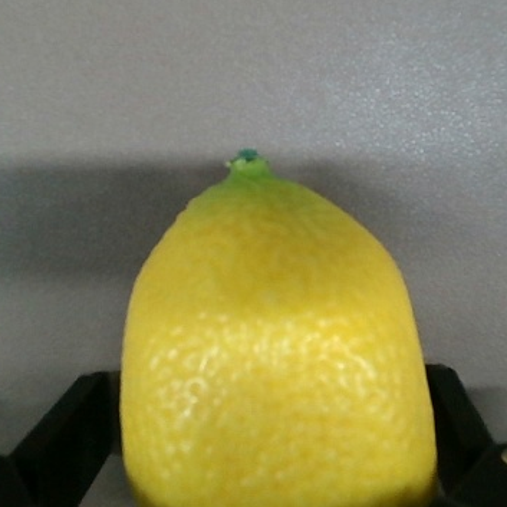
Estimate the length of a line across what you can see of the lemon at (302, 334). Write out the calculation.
Real size ≈ 5.3 cm
Opposite edges: (125, 334), (417, 334)
Size in the image = 417 - 125 = 292 px
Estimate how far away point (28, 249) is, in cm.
14.1
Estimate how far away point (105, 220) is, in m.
0.141
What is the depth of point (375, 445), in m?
0.089
